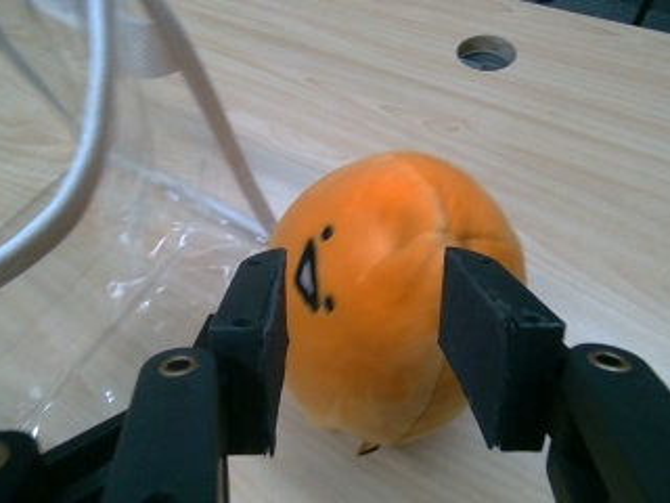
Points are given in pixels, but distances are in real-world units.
Question: how far away is the spot at (470,323) from the spot at (583,28)
Answer: 16.6 inches

Question: how far away is the spot at (216,283) from the spot at (557,420)
Answer: 10.0 inches

Question: how far away is the spot at (604,36) from the spot at (15,143)
Answer: 20.4 inches

